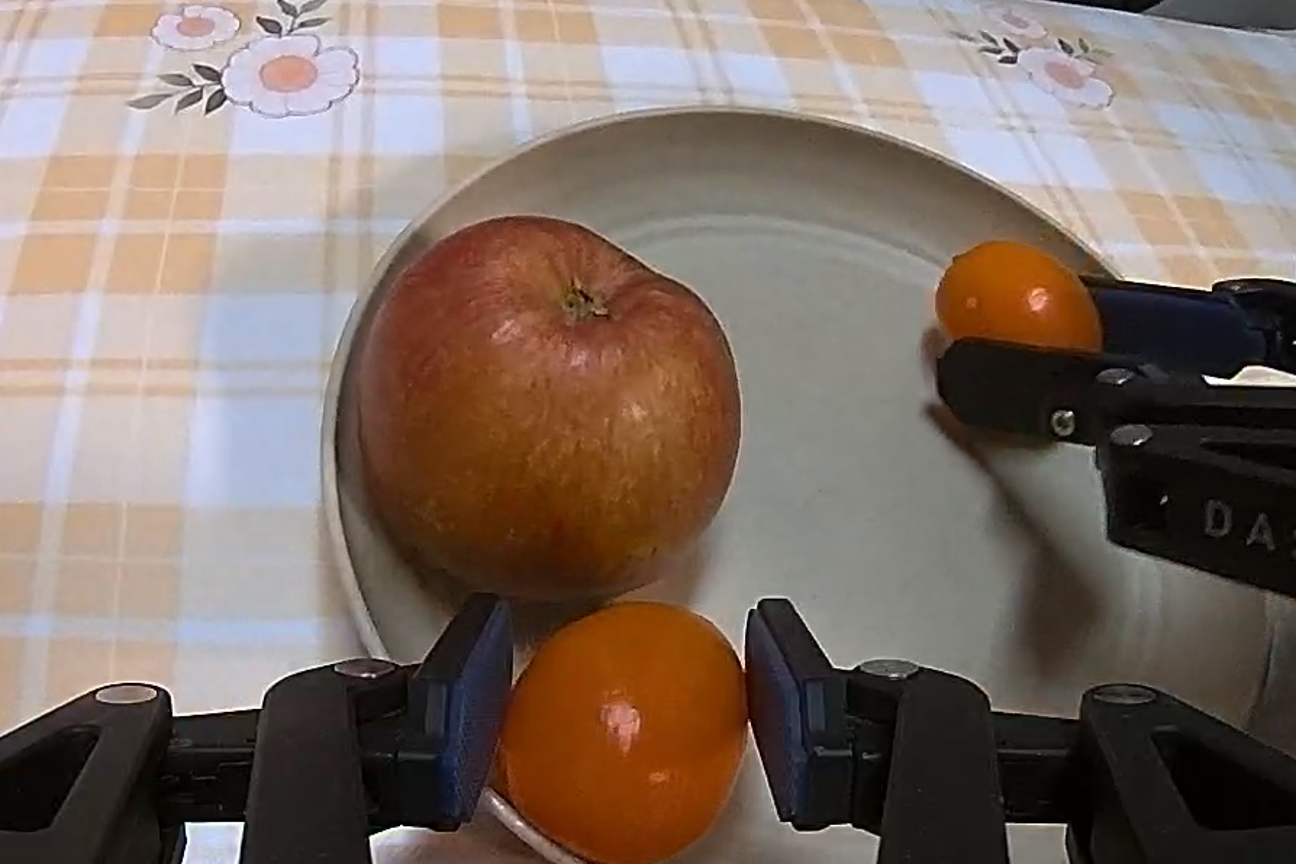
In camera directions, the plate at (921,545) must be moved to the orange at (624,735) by 62 millimeters to the left, 12 millimeters down and 80 millimeters back.
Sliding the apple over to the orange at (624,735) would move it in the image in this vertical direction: down.
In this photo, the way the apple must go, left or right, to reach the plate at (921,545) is right.
